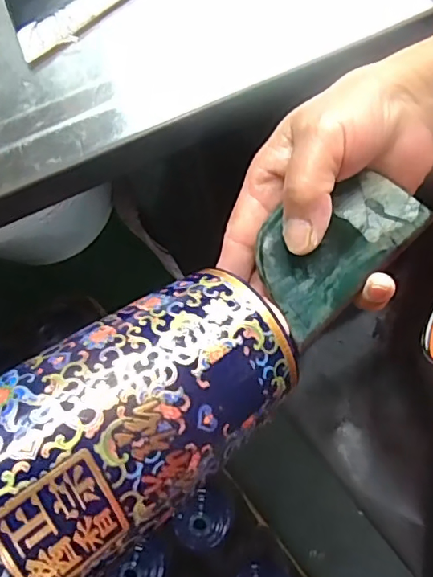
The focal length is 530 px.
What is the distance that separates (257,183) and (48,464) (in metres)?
0.15

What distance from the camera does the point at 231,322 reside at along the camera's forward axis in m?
0.22

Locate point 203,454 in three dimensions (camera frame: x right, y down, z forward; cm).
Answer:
(-0.5, 6.4, 21.1)

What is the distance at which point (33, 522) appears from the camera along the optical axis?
0.18 metres

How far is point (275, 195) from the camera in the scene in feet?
0.85

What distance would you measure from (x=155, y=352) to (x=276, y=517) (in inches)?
31.97

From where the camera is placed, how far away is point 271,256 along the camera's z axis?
25.1cm

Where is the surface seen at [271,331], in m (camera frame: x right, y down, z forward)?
(0.024, 0.018, 0.229)

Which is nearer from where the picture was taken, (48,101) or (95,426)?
(95,426)

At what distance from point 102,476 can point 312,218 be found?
135 mm

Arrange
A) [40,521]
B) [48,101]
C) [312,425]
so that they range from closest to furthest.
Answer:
[40,521] < [48,101] < [312,425]

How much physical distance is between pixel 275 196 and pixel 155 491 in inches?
5.59

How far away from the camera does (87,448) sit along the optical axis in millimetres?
187

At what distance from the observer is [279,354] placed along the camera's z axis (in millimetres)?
230

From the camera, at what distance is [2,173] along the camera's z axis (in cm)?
28.2

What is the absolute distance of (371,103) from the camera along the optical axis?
24.2 centimetres

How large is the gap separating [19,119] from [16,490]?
0.668 ft

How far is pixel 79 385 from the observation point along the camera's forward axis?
199 mm

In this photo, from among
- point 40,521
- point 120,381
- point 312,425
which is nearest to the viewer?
point 40,521

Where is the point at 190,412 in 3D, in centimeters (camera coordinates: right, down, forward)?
(-1.0, 4.7, 20.6)

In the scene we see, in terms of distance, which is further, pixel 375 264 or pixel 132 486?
pixel 375 264

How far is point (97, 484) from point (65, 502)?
0.01 meters

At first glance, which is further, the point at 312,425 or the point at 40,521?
the point at 312,425
